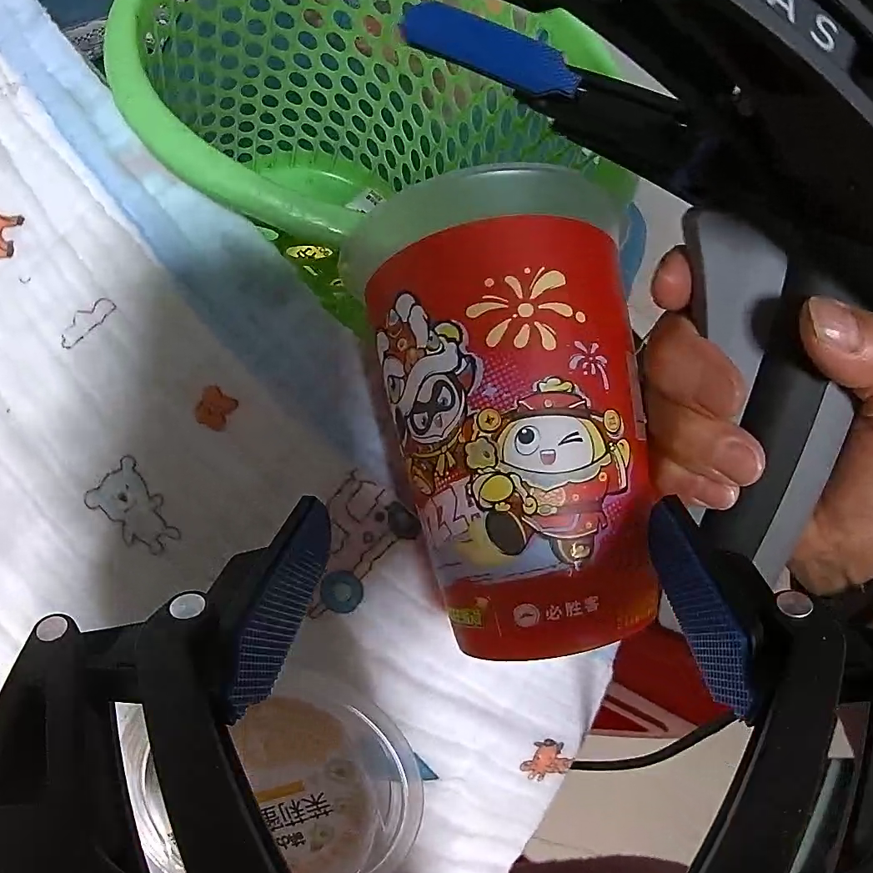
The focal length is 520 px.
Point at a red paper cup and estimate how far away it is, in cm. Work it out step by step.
Location: (489, 278)
Opposite edges: (395, 425), (640, 398)
Span in the image = √((640 − 395)² + (425 − 398)²) = 246 px
Real span ≈ 6.0 cm
Depth = focal length × real span ÷ span in the image = 520 × 6.0 ÷ 246 = 12.7 cm
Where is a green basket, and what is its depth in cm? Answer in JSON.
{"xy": [262, 67], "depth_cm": 29.1}
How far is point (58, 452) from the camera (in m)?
0.102
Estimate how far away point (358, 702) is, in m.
0.118
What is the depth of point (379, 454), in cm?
15.3
